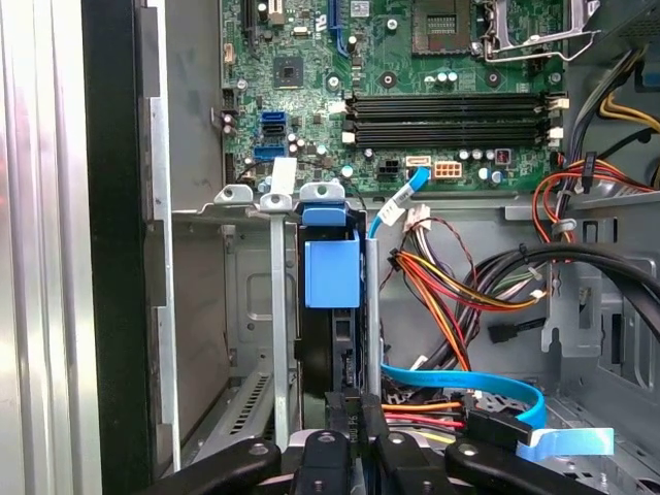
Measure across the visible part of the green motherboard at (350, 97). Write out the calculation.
Actual size ≈ 22.4 cm
Endpoints: (223, 97), (542, 97)
Size in pixels = 542 − 223 = 319 px
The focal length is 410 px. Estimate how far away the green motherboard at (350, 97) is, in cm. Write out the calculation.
Distance from the camera = focal length × actual size / size in pixels = 410 × 22.4 / 319 = 28.8 cm
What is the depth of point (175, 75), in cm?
22.1
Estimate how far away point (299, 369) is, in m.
0.164
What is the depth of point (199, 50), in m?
0.257
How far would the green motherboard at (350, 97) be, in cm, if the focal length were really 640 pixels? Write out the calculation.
Distance from the camera = focal length × actual size / size in pixels = 640 × 22.4 / 319 = 44.9 cm
